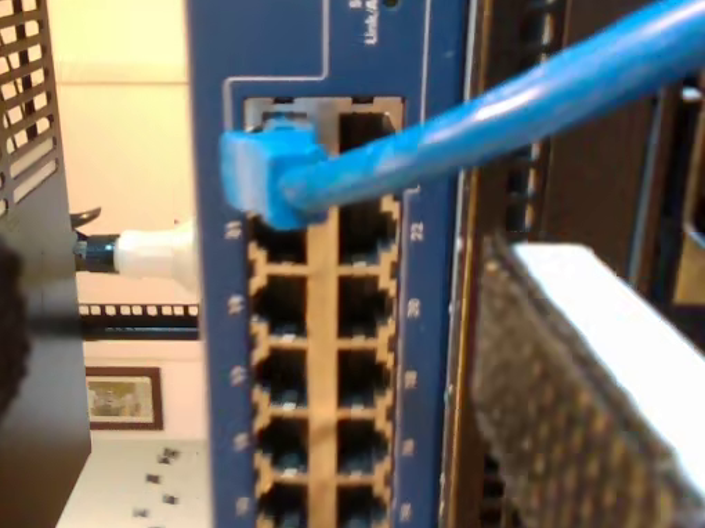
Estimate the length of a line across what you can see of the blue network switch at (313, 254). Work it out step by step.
True span ~ 4.3 cm
Endpoints: (202, 254), (451, 254)
Apparent span = 451 - 202 = 249 px
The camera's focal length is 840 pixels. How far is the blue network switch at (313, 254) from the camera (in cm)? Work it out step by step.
Distance = focal length * true span / apparent span = 840 * 4.3 / 249 = 14.5 cm
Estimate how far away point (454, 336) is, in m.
0.147
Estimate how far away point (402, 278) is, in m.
0.146
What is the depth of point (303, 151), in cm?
10.9
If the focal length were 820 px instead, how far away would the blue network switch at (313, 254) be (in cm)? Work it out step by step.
Distance = focal length * true span / apparent span = 820 * 4.3 / 249 = 14.2 cm
